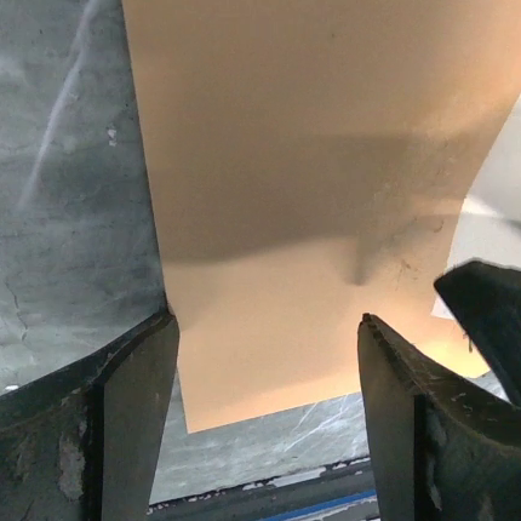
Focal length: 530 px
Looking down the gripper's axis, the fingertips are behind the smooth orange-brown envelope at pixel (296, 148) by 15 millimeters.
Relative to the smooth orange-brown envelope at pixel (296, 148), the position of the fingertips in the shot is lower.
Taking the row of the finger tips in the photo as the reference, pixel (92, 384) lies below it.
